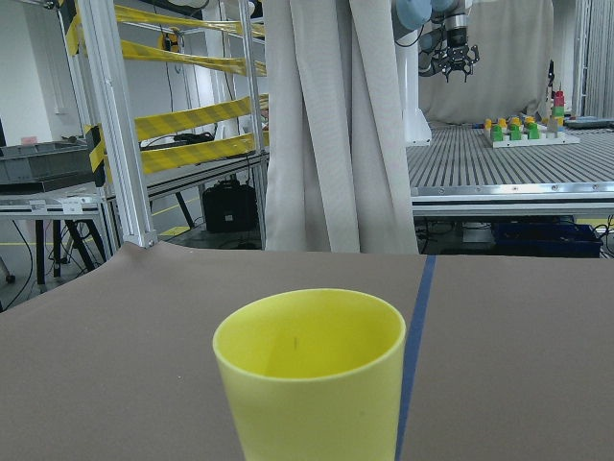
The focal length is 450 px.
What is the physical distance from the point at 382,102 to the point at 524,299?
69.1 centimetres

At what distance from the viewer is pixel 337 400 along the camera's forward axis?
0.495ft

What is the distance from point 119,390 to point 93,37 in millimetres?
439

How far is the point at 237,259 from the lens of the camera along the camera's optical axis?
1.821 feet

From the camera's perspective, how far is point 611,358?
0.963 feet

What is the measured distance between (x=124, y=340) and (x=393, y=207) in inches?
29.60

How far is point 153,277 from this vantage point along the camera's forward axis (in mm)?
523

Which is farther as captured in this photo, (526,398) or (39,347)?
(39,347)

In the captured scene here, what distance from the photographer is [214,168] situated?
200.1 cm

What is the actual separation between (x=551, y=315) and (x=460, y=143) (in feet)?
5.950

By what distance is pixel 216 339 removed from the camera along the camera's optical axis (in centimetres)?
17.7

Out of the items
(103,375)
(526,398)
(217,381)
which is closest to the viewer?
(526,398)

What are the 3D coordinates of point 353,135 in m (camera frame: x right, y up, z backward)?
(0.107, 0.225, -1.033)

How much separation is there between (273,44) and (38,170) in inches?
44.43

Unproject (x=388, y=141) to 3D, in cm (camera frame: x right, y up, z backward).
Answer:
(18.0, 20.4, -99.9)

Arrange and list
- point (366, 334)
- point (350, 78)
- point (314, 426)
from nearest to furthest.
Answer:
point (314, 426), point (366, 334), point (350, 78)

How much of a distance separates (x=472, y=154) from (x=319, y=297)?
1557mm

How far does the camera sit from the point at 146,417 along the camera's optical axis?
0.907ft

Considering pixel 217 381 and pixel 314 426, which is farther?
pixel 217 381

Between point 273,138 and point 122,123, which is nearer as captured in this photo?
point 122,123

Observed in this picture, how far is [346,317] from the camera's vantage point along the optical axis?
0.212 metres

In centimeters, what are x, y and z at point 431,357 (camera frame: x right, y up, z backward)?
(8.7, -8.7, -31.2)

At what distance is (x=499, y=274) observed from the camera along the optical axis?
1.455 ft
